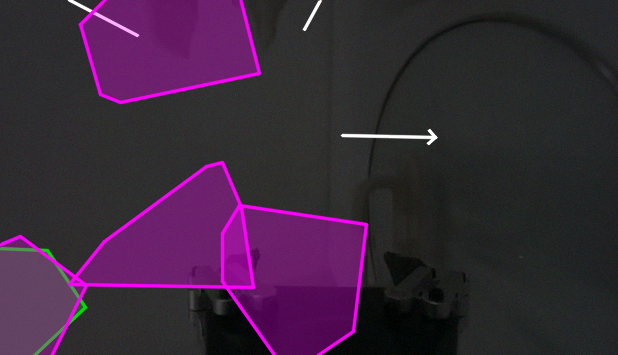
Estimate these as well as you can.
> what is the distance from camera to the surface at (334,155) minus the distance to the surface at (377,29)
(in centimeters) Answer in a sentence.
Along the depth axis, the surface at (334,155) lies beyond the surface at (377,29) by 19.2 centimeters.
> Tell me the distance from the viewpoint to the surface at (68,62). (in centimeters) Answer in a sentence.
The distance from the camera to the surface at (68,62) is 44.8 centimeters.
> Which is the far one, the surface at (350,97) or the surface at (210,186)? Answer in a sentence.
Of the surface at (350,97) and the surface at (210,186), the more distant from the viewpoint is the surface at (210,186).
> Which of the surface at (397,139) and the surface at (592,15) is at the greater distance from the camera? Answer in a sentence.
For the surface at (397,139) versus the surface at (592,15), the deeper object is the surface at (397,139).
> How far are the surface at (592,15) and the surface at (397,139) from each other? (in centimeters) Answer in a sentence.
Measured point to point, the surface at (592,15) and the surface at (397,139) are 17.9 centimeters apart.
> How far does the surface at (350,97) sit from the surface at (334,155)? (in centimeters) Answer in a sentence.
Measured point to point, the surface at (334,155) and the surface at (350,97) are 11.8 centimeters apart.
